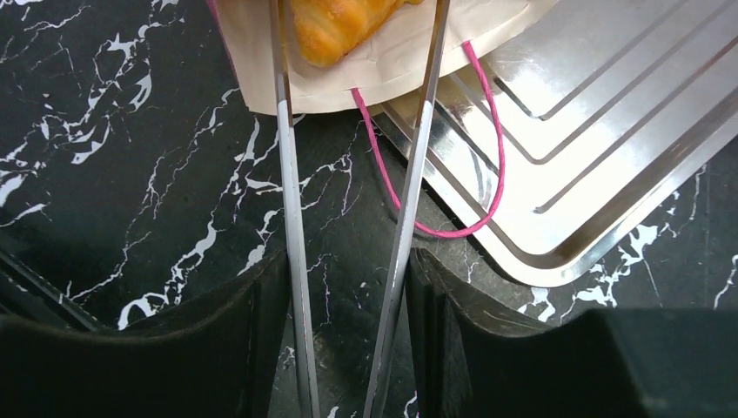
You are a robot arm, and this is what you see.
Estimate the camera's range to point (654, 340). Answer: Somewhere near 3.3 cm.
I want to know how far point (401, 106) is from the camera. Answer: Depth: 24.9 cm.
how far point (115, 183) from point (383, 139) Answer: Approximately 18.0 cm.
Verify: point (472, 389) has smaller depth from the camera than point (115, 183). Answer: Yes
